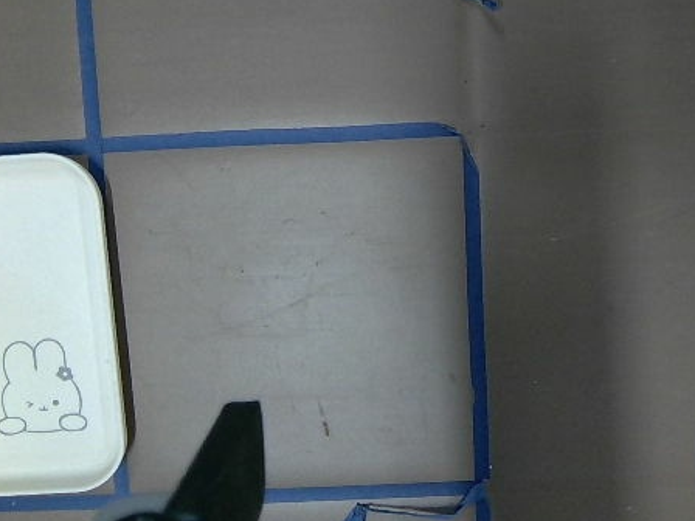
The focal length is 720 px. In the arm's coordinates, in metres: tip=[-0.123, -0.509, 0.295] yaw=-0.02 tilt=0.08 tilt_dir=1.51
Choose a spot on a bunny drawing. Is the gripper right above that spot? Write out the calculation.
Bunny drawing: at (42, 396)
Going straight down, the gripper lands at: (455, 231)
Gap right in the image ≈ -0.273 m
Gap up in the image ≈ -0.104 m
Image right, in the arm's axes = (cos(yaw), sin(yaw)) = (cos(-0.02), sin(-0.02)) = (1.000, -0.020)
Image up, in the arm's axes = (-sin(yaw), cos(yaw)) = (0.020, 1.000)
Move = gap right × image right + gap up × image up = -0.273 × (1.000, -0.020) + (-0.104) × (0.020, 1.000) = (-0.275, -0.099) m
Target = tip + move = (-0.123, -0.509) + (-0.275, -0.099) = (-0.398, -0.608) m
Distance to move = √((-0.275)² + (-0.099)²) = 0.292 m
Lined up (within 0.02 m)? 0.292 ≥ 0.02, so no
